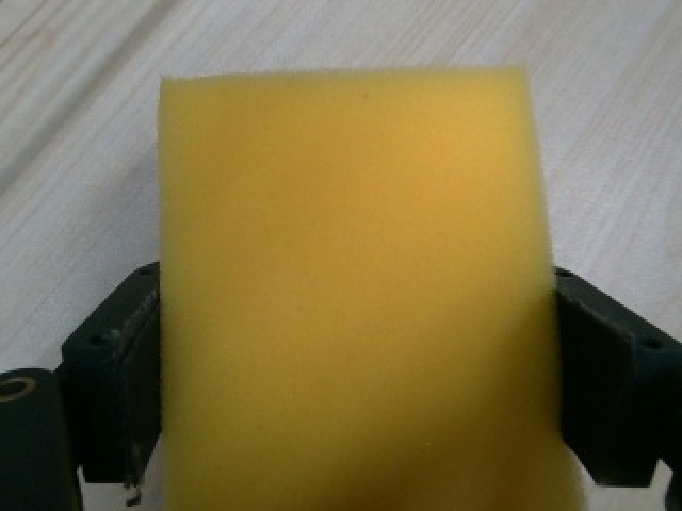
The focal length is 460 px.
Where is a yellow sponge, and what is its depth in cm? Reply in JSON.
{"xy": [350, 288], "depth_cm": 7.5}
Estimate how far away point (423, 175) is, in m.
0.077
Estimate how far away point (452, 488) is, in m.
0.074
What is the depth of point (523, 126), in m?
0.080
